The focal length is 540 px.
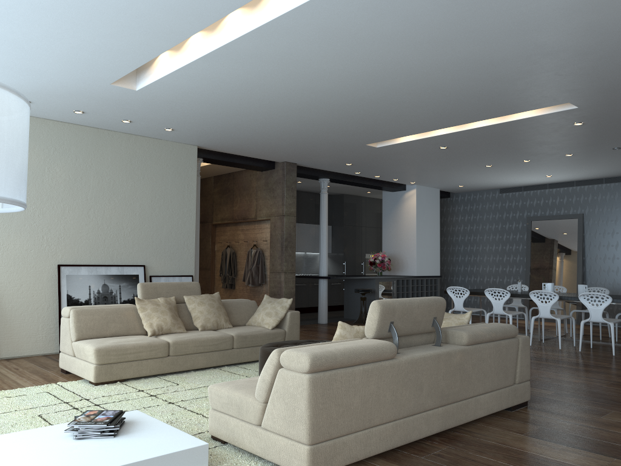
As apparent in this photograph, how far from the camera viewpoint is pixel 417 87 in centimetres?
550

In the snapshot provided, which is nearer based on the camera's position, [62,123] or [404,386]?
[404,386]

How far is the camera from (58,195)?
6.95 meters

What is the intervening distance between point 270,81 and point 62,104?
2625 millimetres

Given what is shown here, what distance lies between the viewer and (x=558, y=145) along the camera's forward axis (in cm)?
811

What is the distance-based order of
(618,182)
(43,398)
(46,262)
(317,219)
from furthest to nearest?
(317,219) → (618,182) → (46,262) → (43,398)

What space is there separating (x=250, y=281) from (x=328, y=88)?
17.3 ft

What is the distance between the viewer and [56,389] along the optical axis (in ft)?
15.9

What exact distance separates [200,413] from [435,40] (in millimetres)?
3498

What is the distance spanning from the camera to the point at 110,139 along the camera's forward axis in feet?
24.4

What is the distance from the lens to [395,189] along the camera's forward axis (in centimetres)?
1227

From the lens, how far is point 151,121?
22.8ft

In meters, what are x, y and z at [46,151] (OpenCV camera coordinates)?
(-3.37, -1.04, 6.87)

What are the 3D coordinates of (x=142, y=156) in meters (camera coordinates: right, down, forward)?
(-2.42, -1.11, 7.75)

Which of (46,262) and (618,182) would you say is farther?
(618,182)

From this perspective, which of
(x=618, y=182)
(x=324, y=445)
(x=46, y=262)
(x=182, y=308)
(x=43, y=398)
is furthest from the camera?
(x=618, y=182)

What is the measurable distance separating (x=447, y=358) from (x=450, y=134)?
4470 millimetres

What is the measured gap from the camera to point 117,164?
7.49 m

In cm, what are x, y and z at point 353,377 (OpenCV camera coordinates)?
(25, 83, 309)

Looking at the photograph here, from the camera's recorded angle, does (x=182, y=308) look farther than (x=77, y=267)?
No

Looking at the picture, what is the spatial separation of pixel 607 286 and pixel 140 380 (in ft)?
31.0

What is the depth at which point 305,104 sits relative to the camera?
613 centimetres

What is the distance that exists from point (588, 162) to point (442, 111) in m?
4.48
